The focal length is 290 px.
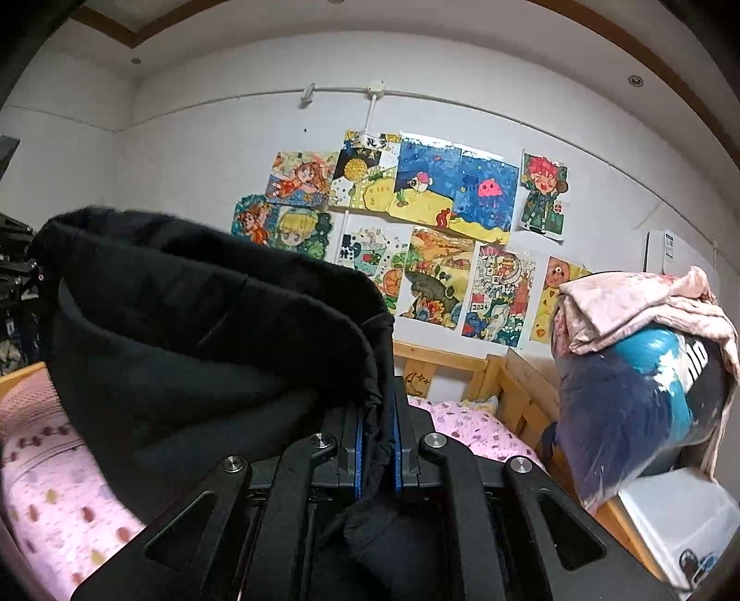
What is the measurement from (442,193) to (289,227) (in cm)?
64.9

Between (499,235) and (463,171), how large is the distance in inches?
11.51

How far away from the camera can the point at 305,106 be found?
104.2cm

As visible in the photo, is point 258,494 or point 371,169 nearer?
point 258,494

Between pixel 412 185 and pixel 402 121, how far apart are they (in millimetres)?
301

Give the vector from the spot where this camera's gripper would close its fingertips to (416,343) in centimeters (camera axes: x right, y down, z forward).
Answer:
(17.1, 8.6, 101.7)

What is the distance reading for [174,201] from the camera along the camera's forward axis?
1228 mm

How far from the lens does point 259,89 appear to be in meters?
1.043

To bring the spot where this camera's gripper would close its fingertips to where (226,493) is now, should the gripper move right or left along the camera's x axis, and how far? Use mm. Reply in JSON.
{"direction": "left", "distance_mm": 34}

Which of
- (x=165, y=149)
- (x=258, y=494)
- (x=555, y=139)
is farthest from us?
(x=165, y=149)

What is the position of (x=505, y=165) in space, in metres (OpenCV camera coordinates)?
(0.538, -0.604, 0.974)

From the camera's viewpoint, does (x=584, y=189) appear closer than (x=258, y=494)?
No

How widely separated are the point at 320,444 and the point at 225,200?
1.436m

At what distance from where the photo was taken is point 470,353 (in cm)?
112.3

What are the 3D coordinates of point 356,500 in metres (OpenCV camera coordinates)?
(-0.004, 0.048, 0.063)

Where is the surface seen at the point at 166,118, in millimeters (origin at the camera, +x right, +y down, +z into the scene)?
(-1322, -1243, 1136)

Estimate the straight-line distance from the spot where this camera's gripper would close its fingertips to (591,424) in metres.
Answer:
0.453

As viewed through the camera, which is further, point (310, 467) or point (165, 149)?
point (165, 149)

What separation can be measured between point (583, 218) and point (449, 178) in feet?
2.058

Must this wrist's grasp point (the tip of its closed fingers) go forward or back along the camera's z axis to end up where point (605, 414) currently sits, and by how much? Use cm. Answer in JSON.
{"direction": "forward", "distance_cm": 20.0}

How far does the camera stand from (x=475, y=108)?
0.944 meters

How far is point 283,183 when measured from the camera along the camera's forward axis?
112.3cm

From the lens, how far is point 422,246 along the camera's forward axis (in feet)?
3.555

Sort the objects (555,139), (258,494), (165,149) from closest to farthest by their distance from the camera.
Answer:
1. (258,494)
2. (555,139)
3. (165,149)

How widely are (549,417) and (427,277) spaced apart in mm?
687

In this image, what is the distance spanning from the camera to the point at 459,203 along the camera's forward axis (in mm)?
1033

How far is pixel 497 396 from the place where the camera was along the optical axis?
0.988m
